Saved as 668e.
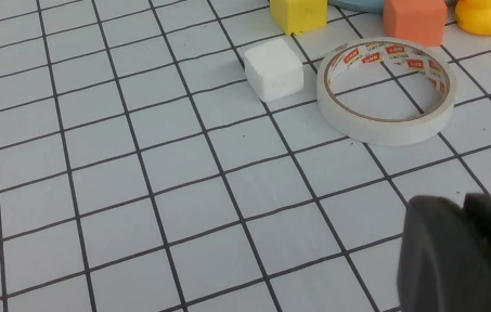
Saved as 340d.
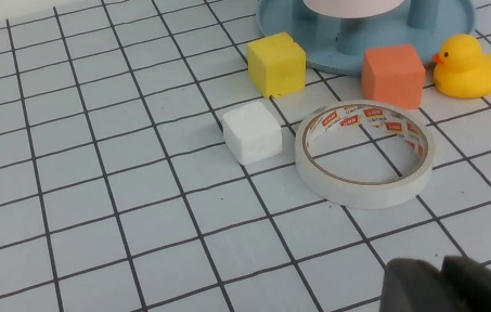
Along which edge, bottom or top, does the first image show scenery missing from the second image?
Bottom
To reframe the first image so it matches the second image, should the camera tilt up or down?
Up
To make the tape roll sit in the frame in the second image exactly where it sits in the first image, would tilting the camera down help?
Yes
